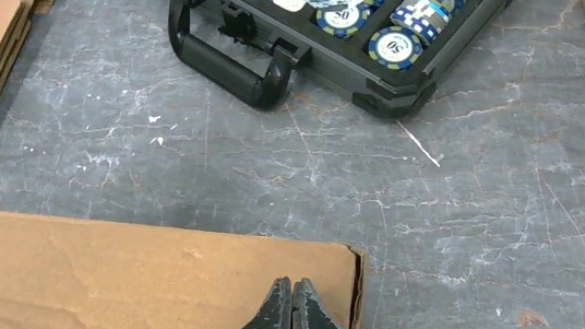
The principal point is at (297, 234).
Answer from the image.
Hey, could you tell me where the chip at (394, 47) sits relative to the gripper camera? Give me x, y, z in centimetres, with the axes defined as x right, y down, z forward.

[7.4, -14.4, 36.2]

